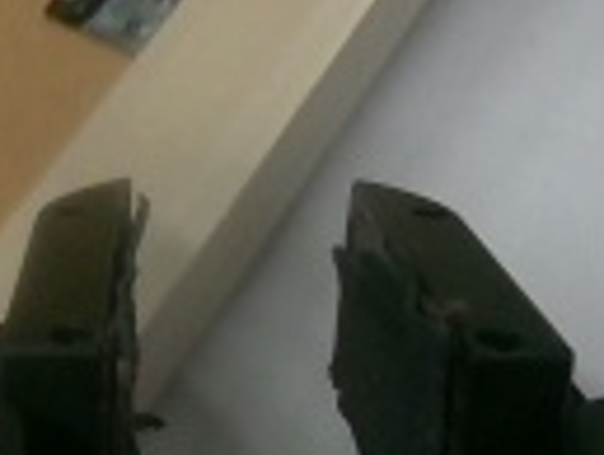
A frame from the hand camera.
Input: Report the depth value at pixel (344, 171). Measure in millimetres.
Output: 153 millimetres
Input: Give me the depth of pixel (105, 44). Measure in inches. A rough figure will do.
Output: 5 inches
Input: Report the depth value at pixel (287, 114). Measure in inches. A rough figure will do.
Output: 4 inches
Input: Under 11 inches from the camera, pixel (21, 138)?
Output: yes
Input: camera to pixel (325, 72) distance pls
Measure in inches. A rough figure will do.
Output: 5 inches
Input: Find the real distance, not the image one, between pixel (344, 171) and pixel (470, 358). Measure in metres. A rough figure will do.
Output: 0.08 metres
